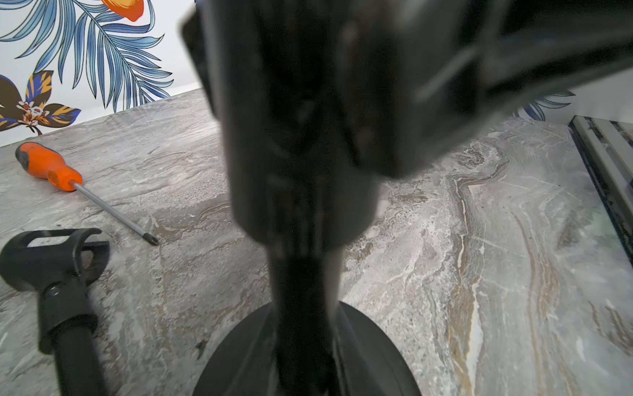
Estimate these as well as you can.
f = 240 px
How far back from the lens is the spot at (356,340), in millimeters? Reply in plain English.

The spot at (356,340) sits 75 millimeters from the camera.

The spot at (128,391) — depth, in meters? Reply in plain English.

The camera sees the spot at (128,391) at a depth of 0.131 meters.

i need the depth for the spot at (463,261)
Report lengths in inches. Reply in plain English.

The z-distance from the camera to the spot at (463,261) is 7.8 inches.

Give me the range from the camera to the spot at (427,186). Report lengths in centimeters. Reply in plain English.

The spot at (427,186) appears at a camera distance of 27.1 centimeters.

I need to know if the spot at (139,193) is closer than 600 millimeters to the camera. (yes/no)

Yes

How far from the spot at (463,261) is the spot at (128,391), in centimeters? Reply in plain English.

Measured point to point, the spot at (128,391) and the spot at (463,261) are 22.8 centimeters apart.

